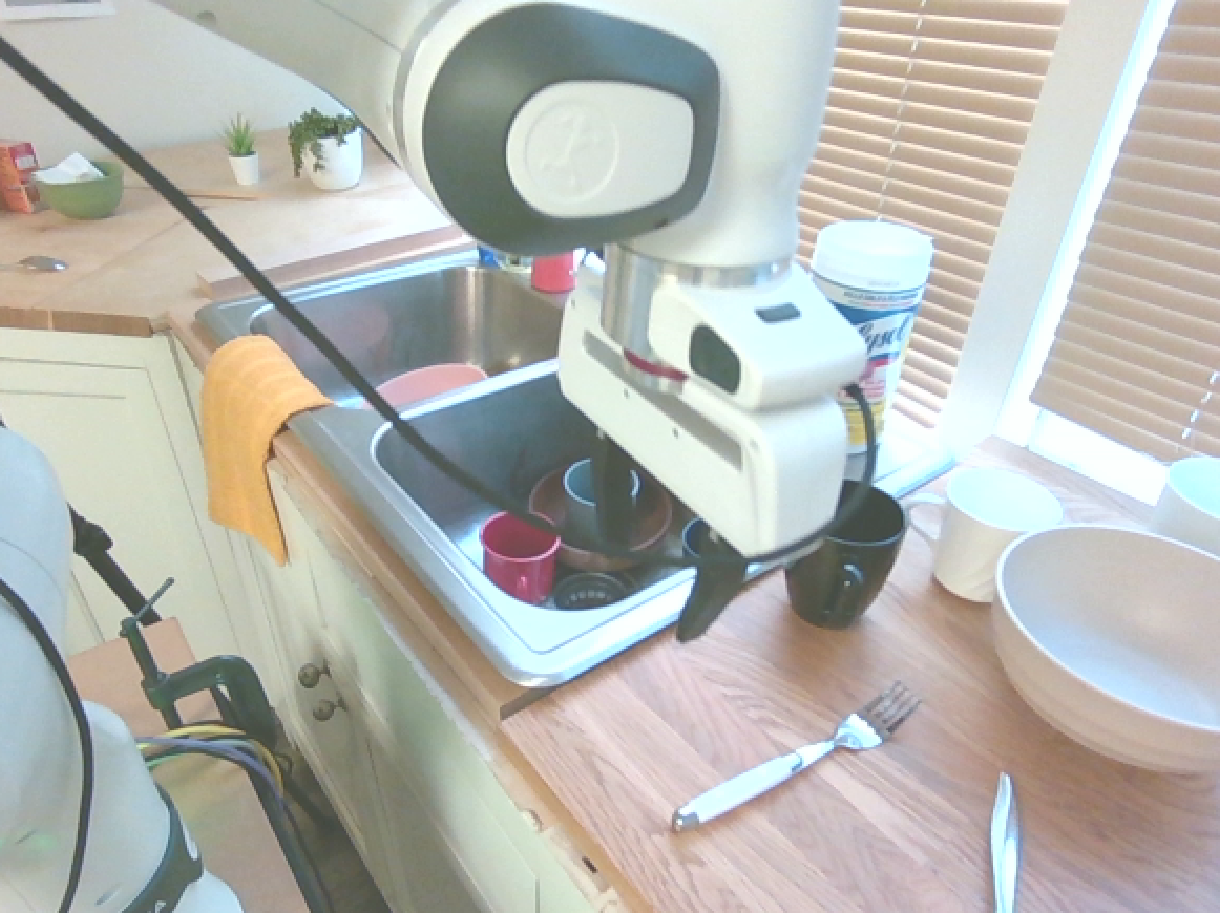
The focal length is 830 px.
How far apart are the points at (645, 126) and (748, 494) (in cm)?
16.2
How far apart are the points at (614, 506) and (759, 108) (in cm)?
24.8
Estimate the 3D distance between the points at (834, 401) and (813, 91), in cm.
12.2
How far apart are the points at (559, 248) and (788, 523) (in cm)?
15.1
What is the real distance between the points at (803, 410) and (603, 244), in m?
0.110
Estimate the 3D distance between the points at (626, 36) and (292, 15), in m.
0.150
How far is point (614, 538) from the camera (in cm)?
51.7
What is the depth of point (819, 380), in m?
0.335
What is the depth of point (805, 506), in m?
0.355
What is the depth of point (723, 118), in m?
0.298
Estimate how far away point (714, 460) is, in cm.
38.6
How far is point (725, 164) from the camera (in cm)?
32.0
